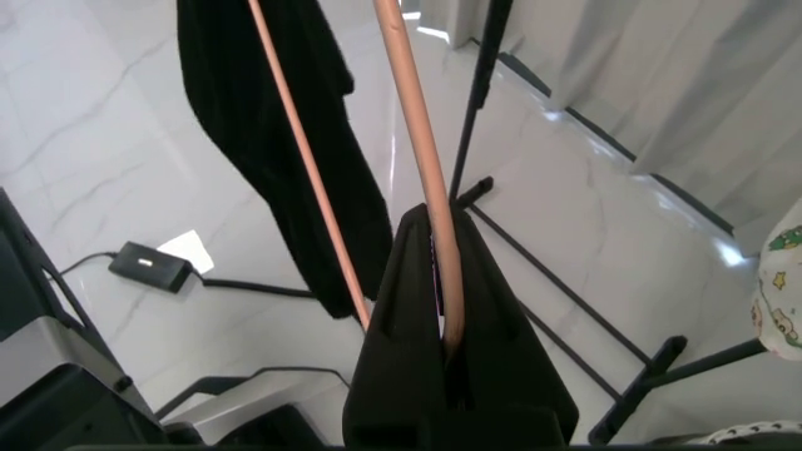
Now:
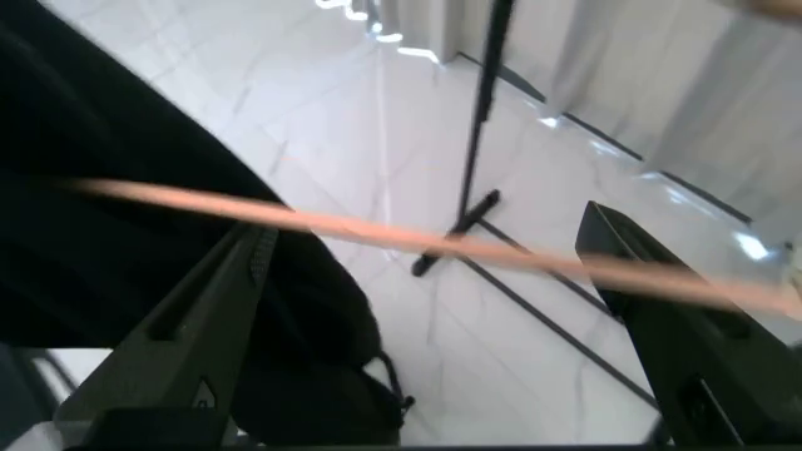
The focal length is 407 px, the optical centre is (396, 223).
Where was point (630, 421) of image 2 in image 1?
[588, 405]
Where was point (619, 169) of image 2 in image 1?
[612, 169]
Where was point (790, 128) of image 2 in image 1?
[778, 144]
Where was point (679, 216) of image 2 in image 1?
[665, 219]
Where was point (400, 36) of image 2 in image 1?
[419, 15]
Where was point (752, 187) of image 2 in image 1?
[738, 198]
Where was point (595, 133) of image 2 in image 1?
[595, 131]
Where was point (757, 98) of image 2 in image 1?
[751, 111]
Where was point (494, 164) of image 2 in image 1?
[491, 153]
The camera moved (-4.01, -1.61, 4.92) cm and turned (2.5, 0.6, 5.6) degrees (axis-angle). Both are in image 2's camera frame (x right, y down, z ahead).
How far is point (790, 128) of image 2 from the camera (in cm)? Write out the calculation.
Same point in image 1: (778, 144)
Lens distortion: too large to triangulate
Depth by eye ≈ 108.1 cm
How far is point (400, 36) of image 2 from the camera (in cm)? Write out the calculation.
Same point in image 1: (419, 15)
Lens distortion: small
Without the rotation = (419, 15) rotated by (-2.5, -0.6, -5.6) degrees = (395, 36)
Shift in x = 395 - 400 = -5 px, too small to triangulate
Depth by eye ≈ 181.2 cm
